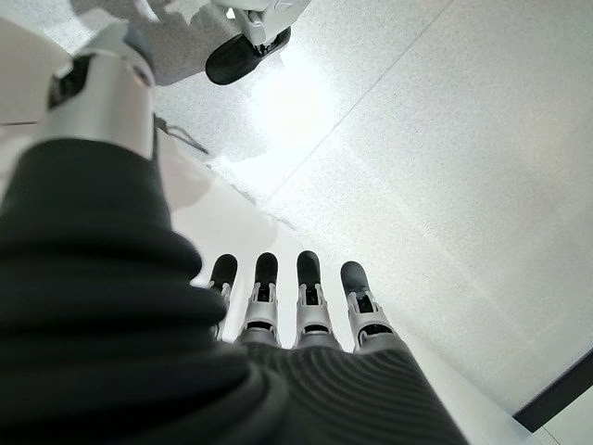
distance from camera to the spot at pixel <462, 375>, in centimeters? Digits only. 84.9
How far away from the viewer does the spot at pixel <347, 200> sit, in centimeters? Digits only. 61.8
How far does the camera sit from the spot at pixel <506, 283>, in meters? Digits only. 0.734
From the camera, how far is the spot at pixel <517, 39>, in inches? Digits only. 20.3
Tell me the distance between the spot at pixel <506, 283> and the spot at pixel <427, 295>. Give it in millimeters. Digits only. 220
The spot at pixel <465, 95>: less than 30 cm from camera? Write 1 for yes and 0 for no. 0
